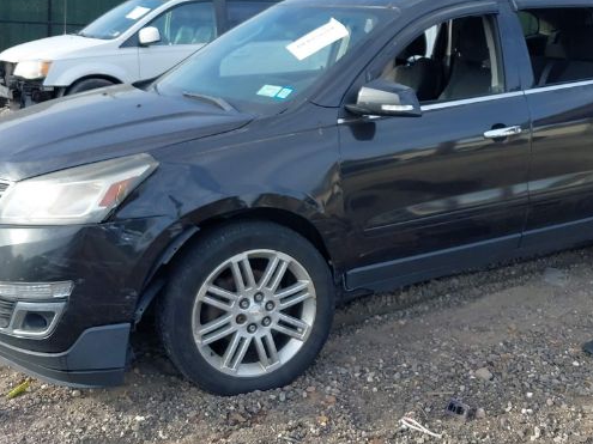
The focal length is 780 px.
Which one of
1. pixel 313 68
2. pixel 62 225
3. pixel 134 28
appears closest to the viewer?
pixel 62 225

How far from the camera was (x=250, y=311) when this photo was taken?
3.57m

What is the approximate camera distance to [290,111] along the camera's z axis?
145 inches

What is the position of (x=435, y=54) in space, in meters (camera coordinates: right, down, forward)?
(0.82, -0.99, 4.53)

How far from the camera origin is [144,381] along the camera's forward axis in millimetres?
3808

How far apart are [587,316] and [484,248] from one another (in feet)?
2.86

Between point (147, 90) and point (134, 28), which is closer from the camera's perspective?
point (147, 90)

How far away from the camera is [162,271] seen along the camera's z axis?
11.4ft

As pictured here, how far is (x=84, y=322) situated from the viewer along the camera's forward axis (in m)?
3.26

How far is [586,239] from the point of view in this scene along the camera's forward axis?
4.80 m

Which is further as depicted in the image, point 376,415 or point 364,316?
point 364,316

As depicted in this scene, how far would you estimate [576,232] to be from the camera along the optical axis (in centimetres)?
469

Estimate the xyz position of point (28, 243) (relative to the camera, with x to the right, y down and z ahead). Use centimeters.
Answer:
(-108, 8, 322)

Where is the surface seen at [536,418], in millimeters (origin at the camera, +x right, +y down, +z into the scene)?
(1085, 887, 3528)

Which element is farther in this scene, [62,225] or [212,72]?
[212,72]

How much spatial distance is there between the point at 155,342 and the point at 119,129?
3.84ft

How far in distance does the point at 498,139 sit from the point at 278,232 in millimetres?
1408

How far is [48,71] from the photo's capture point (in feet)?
31.2

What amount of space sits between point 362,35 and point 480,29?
840 mm

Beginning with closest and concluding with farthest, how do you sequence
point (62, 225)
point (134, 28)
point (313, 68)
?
point (62, 225) → point (313, 68) → point (134, 28)

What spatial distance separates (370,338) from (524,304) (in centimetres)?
111

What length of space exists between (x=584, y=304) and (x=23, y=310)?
3279 millimetres

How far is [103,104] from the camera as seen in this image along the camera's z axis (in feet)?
13.5
